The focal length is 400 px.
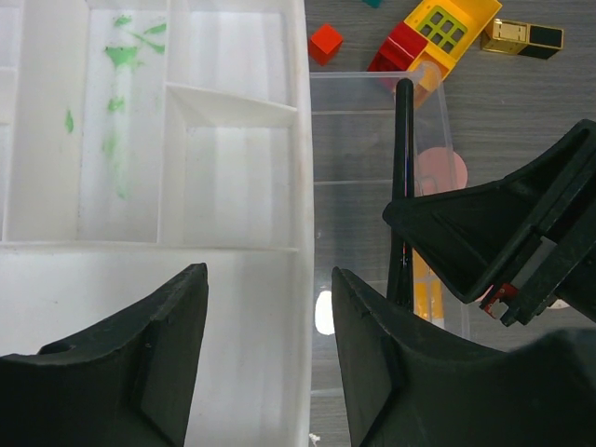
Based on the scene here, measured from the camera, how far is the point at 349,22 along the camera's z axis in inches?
16.88

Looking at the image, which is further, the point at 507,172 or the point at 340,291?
the point at 507,172

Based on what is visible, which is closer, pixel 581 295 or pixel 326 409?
pixel 581 295

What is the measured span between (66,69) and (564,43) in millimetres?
495

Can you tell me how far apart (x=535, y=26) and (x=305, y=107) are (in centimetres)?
37.3

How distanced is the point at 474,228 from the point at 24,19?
0.735ft

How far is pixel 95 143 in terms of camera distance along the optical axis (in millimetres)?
190

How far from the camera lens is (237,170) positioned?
0.197 metres

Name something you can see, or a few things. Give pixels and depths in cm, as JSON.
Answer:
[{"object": "white divided tray", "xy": [234, 103], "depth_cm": 17.6}]

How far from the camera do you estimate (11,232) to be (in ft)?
0.442

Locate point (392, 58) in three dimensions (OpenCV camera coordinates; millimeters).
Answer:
(86, -152, 374)

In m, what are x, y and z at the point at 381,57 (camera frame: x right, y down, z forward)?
(0.077, -0.155, 0.380)

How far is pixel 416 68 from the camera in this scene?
0.370 m

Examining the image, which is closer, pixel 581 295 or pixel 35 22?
pixel 35 22

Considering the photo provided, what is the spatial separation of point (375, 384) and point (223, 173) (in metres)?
0.137

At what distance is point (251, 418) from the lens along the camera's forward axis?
0.593 ft

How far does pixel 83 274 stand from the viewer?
18.3 centimetres

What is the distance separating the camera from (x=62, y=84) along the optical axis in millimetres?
172
